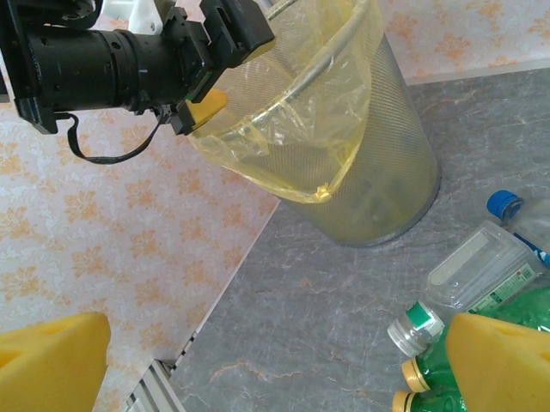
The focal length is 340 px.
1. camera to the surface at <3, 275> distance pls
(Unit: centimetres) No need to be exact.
About 49 cm.
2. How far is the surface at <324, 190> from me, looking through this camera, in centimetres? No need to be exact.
About 37 cm.
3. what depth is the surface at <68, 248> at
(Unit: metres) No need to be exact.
About 0.54 m.
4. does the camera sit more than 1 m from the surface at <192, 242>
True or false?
False.
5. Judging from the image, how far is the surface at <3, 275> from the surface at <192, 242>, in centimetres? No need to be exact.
About 30 cm.
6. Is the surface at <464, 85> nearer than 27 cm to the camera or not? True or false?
False.
